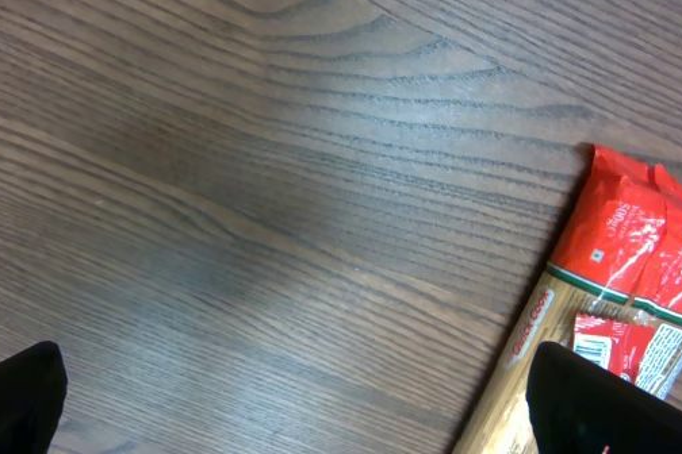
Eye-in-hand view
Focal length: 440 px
required lateral move for the barcode located at 593,346: right
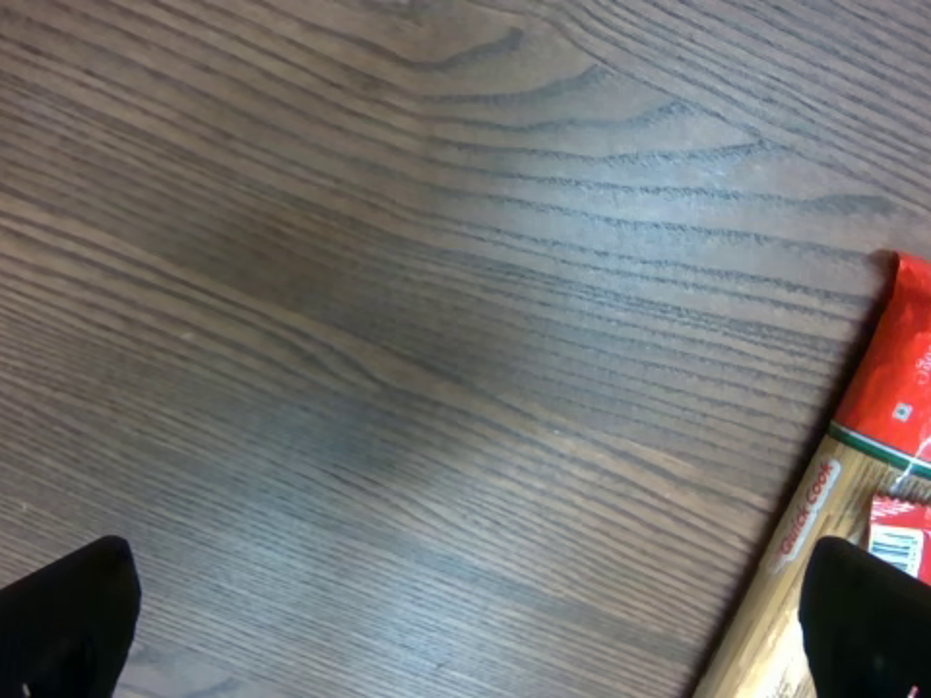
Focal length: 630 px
required lateral move for the barcode located at 895,543: right
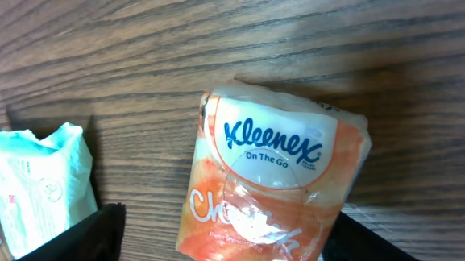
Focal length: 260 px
required lateral move for the soft green packet located at 37,169: left
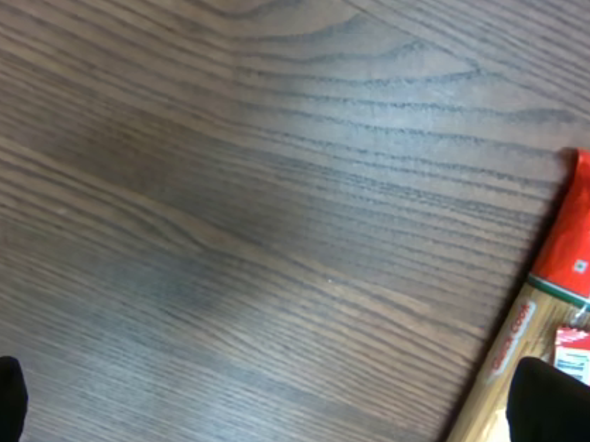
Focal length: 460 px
required lateral move for the barcode located at 573,362: right
